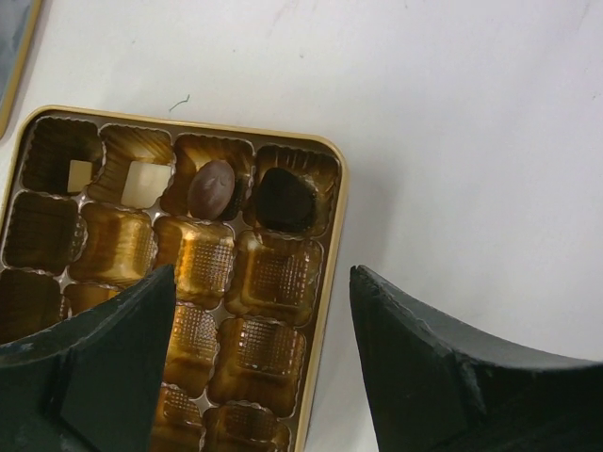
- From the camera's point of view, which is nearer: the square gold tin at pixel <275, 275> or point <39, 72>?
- Pretty sure it's the square gold tin at pixel <275, 275>.
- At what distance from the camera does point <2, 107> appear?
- Close to 11 inches.
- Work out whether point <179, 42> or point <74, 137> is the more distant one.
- The more distant is point <179, 42>.
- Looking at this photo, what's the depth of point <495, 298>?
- It's 9 inches away.
